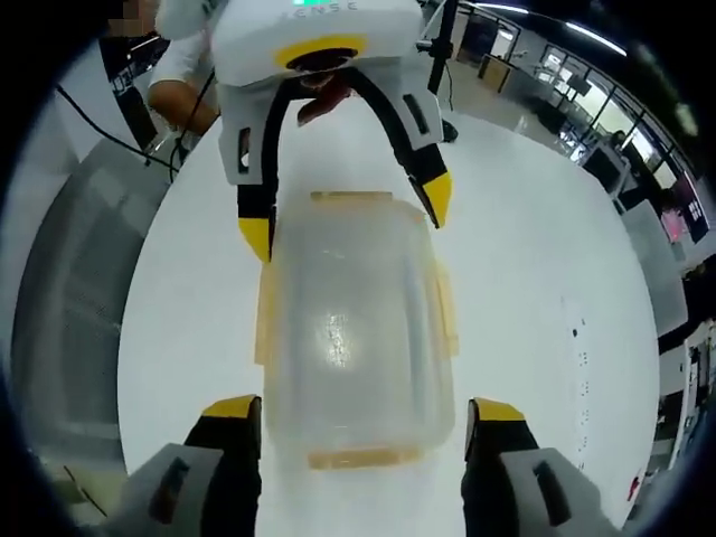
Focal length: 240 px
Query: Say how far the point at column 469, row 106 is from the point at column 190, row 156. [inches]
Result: 114 inches
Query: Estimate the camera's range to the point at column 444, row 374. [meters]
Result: 0.19 meters
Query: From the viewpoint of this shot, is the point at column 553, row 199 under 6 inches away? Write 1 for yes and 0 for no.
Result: 0
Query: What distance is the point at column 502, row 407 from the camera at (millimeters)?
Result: 83 millimeters
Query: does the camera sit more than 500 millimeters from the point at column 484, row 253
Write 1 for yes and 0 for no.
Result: 0
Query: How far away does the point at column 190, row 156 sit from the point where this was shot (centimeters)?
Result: 30 centimeters
